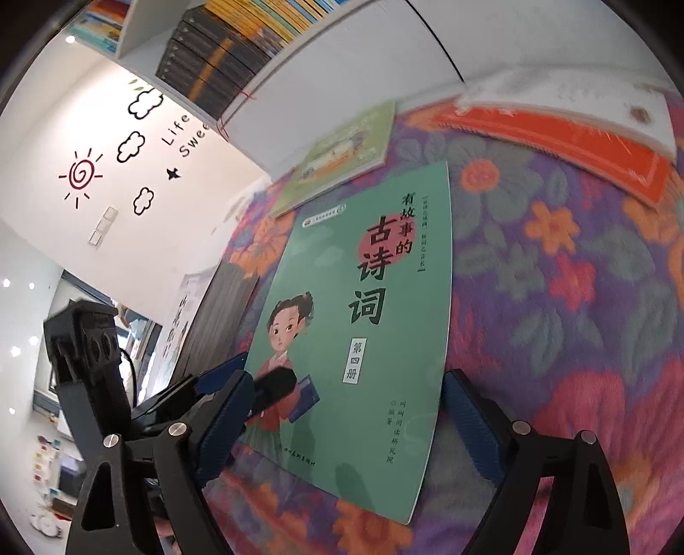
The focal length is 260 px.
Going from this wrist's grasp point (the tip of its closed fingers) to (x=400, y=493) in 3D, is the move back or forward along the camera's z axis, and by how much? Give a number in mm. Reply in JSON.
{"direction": "back", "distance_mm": 36}

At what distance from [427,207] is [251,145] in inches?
20.63

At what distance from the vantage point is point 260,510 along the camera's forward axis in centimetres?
13.2

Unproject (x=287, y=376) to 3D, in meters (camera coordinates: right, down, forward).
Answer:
(-0.035, 0.047, 0.157)

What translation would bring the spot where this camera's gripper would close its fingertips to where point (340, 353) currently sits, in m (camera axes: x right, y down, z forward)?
(-0.004, -0.005, 0.028)

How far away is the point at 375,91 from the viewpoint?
320 mm

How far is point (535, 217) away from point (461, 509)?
0.149m

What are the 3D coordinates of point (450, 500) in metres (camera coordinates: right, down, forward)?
(0.045, 0.084, 0.080)

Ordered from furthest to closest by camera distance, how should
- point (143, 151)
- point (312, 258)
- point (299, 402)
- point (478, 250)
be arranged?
point (143, 151)
point (312, 258)
point (299, 402)
point (478, 250)

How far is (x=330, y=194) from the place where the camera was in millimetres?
265

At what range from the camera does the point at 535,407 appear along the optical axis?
0.257 feet

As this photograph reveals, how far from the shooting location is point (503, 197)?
13.0cm

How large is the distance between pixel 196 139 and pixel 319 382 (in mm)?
1921

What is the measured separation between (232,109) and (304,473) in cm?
61.2

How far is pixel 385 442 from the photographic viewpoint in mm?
112

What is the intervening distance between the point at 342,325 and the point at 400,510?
0.114 metres

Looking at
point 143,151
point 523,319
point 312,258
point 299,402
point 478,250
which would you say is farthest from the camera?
point 143,151

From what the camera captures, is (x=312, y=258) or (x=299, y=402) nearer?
(x=299, y=402)

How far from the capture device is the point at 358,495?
0.342ft

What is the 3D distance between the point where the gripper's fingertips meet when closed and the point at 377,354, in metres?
0.021

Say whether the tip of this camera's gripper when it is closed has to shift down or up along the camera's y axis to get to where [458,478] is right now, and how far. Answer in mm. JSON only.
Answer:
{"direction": "down", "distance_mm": 38}

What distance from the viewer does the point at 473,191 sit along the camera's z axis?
0.481 feet

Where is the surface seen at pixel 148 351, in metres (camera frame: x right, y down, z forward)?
(-1.235, 0.321, 1.311)

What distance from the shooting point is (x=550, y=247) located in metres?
0.099

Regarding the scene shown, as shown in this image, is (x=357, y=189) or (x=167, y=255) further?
(x=167, y=255)

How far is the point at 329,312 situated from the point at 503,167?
16.0 centimetres

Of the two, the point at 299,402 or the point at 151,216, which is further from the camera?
the point at 151,216
